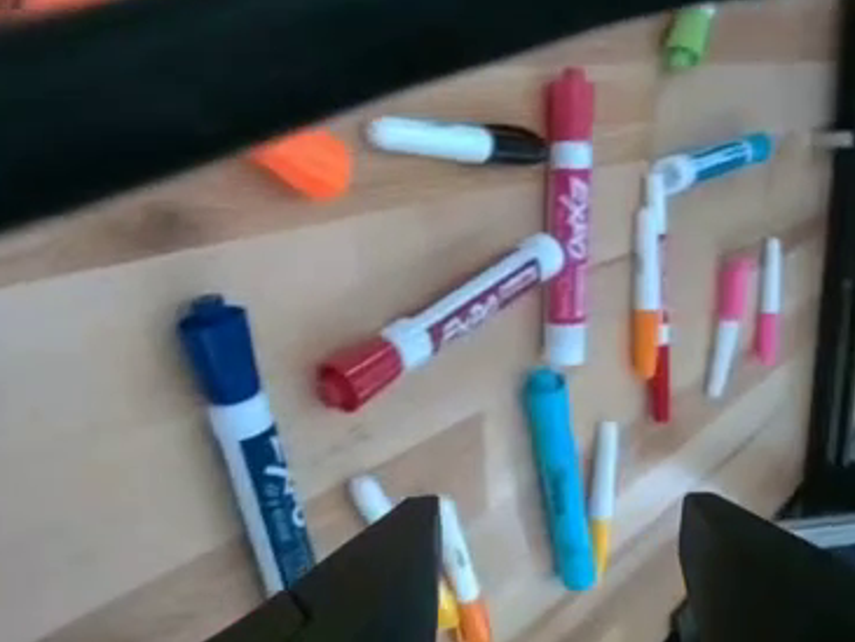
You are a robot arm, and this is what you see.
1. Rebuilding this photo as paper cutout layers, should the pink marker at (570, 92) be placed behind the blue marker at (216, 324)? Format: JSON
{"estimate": "yes"}
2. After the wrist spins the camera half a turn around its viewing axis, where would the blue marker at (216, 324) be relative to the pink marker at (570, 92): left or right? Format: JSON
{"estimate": "right"}
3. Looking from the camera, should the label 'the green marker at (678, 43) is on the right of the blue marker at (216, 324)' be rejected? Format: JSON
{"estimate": "no"}
